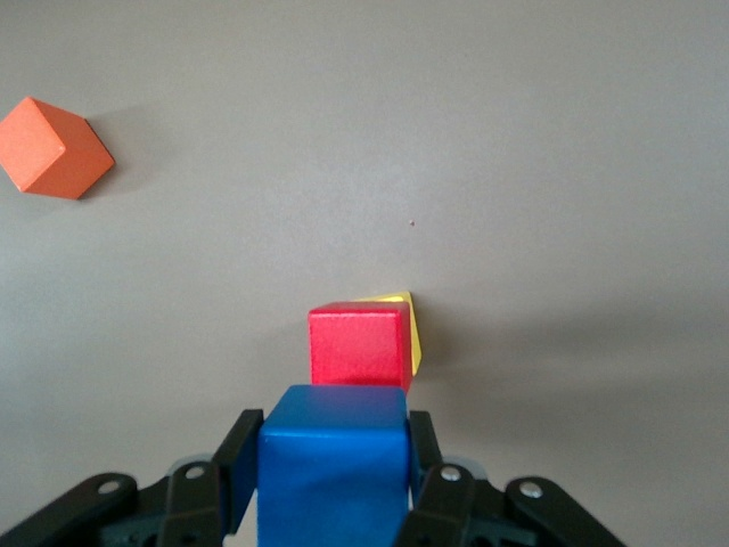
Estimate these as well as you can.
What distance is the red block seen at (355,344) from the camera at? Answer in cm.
20.7
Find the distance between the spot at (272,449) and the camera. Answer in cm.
13.9
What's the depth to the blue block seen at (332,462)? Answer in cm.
13.7
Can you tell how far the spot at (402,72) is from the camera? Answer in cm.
31.2
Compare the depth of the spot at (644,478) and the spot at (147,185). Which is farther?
spot at (147,185)
